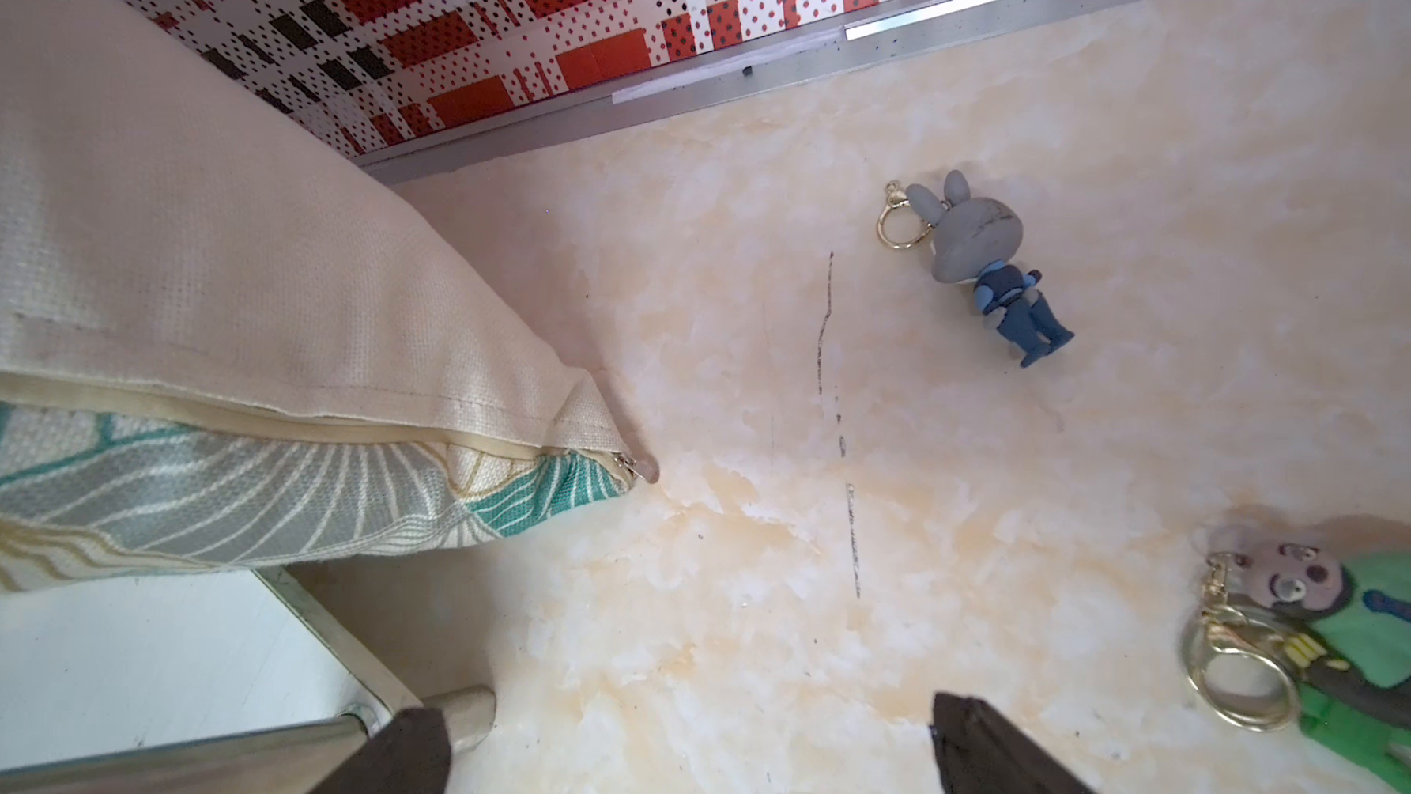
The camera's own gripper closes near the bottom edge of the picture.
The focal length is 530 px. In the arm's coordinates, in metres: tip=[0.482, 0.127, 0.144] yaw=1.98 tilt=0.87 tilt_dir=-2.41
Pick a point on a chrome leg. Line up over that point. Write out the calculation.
Chrome leg: at (168, 766)
Where the gripper would land: (803, 697)
Offset right in the picture ≈ -0.156 m
Offset up in the picture ≈ -0.015 m
Picture right, in the arm's axes = (cos(yaw), sin(yaw)) = (cos(1.98), sin(1.98)) = (-0.398, 0.917)
Picture up, in the arm's axes = (-sin(yaw), cos(yaw)) = (-0.917, -0.398)
Move = offset right * picture right + offset up * picture up = -0.156 * (-0.398, 0.917) + (-0.015) * (-0.917, -0.398) = (0.076, -0.137) m
Goal = tip + move = (0.482, 0.127) + (0.076, -0.137) = (0.558, -0.010) m
Distance to move = sqrt(0.076^2 + (-0.137)^2) = 0.157 m
Lined up already (within 0.02 m)? 0.157 >= 0.02, so no
